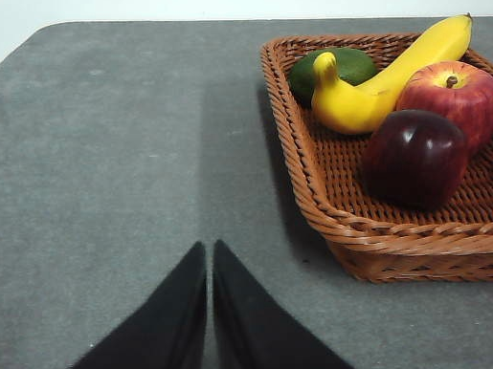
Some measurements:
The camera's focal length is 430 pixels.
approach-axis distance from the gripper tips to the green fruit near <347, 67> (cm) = 29.1
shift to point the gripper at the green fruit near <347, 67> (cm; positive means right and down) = [+12.4, -0.3]
